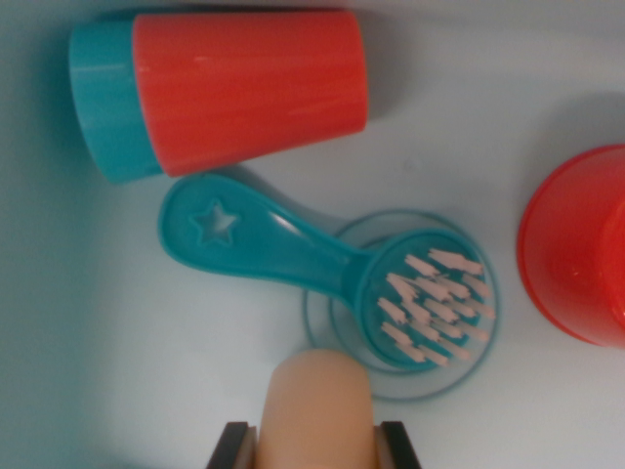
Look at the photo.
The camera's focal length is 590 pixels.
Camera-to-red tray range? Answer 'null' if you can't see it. null
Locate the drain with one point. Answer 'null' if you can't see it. [410, 392]
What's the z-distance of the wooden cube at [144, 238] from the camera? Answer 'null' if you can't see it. null
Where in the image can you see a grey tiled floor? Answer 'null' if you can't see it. null
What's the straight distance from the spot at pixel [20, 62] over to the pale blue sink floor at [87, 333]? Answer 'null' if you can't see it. Roughly 3.1 in
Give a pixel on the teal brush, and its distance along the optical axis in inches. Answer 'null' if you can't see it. [312, 264], 6.8 in
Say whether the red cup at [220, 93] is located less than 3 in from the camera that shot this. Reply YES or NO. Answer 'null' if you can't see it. NO
